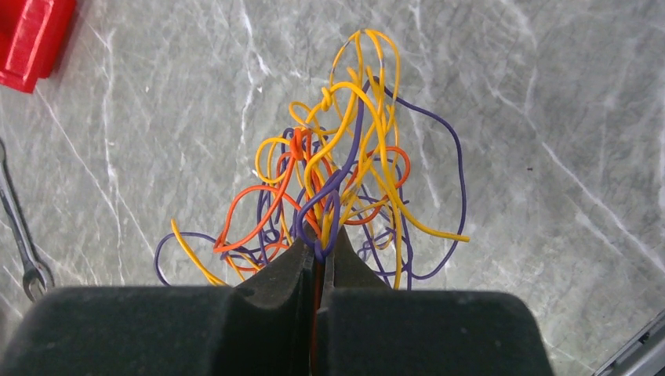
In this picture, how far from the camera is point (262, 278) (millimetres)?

~84 mm.

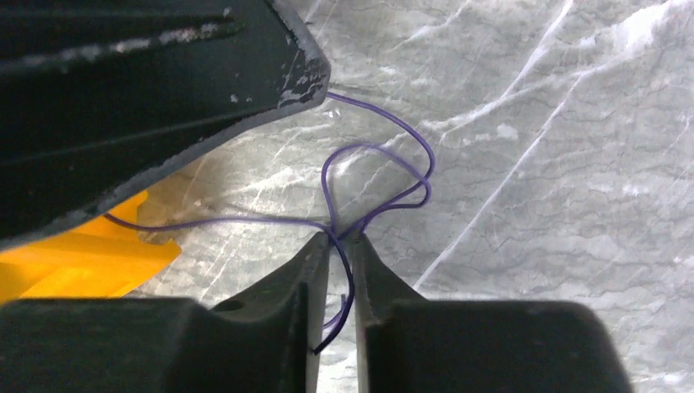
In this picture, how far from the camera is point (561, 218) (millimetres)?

~148 mm.

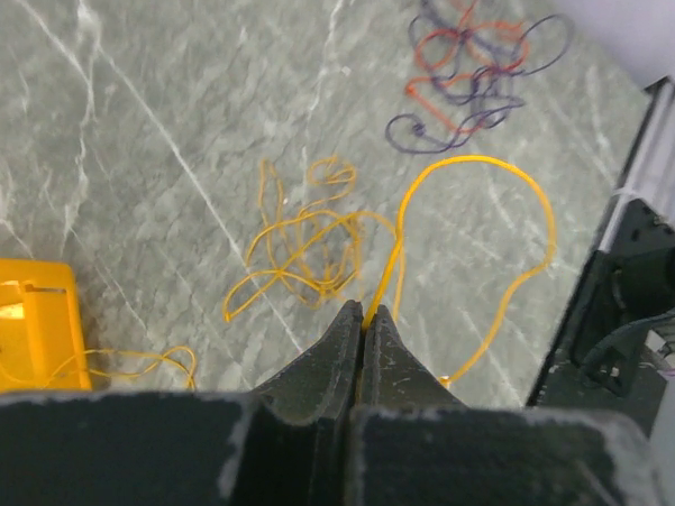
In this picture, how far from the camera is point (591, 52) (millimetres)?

~515 mm.

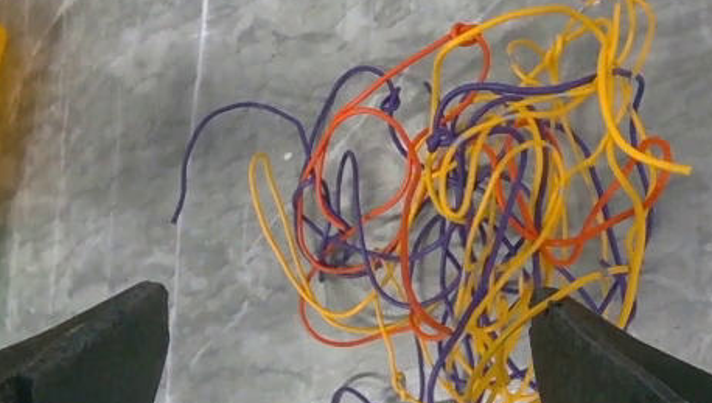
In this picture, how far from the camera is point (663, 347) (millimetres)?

~222 mm.

